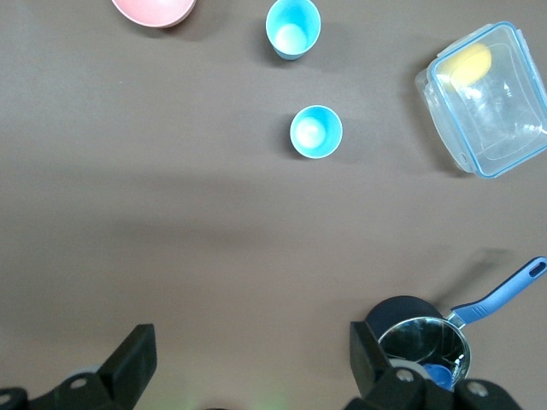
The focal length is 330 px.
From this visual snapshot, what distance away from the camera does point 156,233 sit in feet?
1.972

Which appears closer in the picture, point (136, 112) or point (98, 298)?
point (136, 112)

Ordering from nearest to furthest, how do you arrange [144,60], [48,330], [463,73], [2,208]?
[463,73]
[144,60]
[2,208]
[48,330]

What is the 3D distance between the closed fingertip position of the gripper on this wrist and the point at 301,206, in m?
0.435

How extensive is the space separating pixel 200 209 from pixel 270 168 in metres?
0.145

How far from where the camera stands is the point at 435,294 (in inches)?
24.56

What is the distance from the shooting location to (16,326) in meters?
0.637

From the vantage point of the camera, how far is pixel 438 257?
23.98 inches

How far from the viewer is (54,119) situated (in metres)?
0.562

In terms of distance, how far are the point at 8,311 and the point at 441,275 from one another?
2.720ft

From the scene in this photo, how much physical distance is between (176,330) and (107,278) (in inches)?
6.47

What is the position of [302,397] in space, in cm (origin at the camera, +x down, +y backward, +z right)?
(39.0, -66.9, 5.4)

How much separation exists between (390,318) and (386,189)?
0.734 feet

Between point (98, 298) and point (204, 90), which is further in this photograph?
point (98, 298)

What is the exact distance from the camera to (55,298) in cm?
62.6

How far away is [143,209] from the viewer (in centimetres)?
59.2

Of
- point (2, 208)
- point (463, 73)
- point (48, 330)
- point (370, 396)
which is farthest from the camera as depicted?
point (48, 330)

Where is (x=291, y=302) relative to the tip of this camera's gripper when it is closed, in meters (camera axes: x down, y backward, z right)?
(0.123, -0.464, 0.042)

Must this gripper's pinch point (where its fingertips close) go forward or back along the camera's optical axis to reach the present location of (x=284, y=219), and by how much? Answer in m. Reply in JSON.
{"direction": "forward", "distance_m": 0.432}

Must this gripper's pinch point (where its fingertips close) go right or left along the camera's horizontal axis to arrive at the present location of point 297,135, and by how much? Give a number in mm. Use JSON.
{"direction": "right", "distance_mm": 48}

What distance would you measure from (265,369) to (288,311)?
13.5 cm

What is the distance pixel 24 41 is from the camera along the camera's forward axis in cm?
53.8

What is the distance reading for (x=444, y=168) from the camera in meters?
0.577

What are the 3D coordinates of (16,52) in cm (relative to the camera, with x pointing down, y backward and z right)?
(-25.4, -54.1, -42.7)

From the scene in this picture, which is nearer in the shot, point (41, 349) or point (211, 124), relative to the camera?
point (211, 124)

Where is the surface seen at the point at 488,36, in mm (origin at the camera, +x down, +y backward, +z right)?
(-250, -481, 312)

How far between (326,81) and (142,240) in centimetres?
42.9
